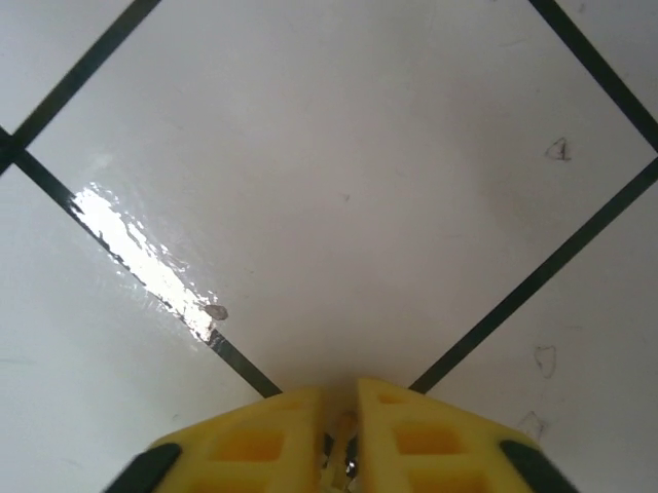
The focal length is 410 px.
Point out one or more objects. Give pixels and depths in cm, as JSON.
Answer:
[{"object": "key", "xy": [345, 444], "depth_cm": 8.9}]

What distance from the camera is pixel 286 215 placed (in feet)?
0.271

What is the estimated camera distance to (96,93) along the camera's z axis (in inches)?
3.08

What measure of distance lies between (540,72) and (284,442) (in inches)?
3.32

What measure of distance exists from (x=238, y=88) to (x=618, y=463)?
118 millimetres

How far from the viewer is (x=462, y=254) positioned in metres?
0.085

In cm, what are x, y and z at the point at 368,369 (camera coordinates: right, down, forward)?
(0.9, 2.6, 8.8)

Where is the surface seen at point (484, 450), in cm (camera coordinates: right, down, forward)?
(2.3, 3.0, 6.0)

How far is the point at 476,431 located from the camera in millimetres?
66

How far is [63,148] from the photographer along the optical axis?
8.0 cm

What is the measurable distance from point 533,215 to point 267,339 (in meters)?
0.061

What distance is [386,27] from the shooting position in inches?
3.08

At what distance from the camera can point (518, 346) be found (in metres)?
0.088

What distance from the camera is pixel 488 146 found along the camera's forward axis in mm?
82
